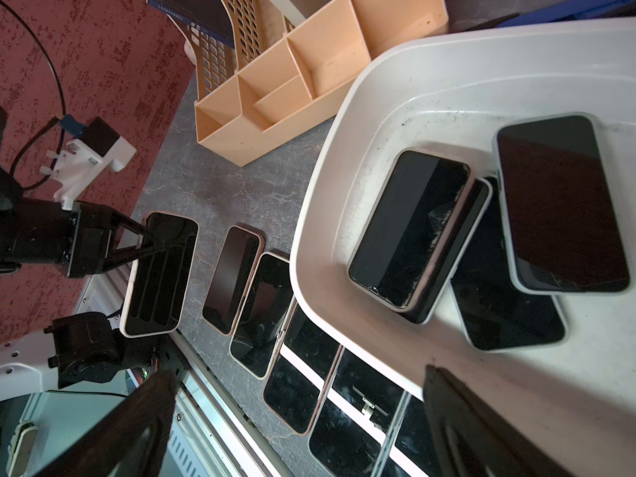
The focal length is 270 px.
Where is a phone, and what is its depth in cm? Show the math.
Pixel: (559, 217)
Edge pixels: (546, 118), (572, 292)
Size in the image = sqrt((572 - 546)^2 + (292 - 118)^2) = 176 px
True size: about 15.0 cm
Distance from the camera = focal length * true size / size in the image = 270 * 15.0 / 176 = 23.0 cm
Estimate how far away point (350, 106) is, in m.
0.287
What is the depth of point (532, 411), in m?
0.213
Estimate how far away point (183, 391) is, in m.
0.433
